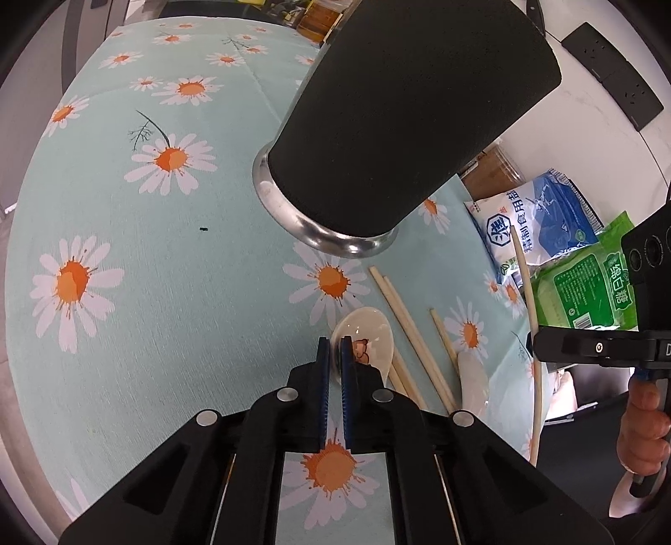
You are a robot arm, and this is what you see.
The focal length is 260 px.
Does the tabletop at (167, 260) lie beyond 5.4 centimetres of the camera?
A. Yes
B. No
A
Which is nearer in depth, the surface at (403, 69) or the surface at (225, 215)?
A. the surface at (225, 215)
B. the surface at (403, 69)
B
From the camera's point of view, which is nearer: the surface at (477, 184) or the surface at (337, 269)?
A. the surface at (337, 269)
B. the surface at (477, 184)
A
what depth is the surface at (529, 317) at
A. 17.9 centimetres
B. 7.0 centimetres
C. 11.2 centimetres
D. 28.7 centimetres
C
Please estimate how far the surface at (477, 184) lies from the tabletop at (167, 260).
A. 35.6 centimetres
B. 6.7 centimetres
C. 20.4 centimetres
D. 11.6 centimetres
A
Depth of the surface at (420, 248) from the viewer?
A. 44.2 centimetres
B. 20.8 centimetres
B
